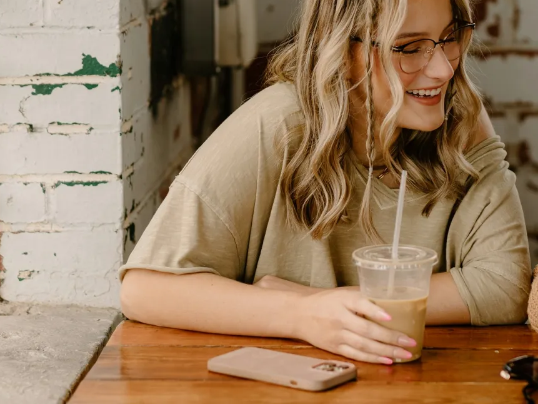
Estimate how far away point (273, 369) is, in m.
1.311
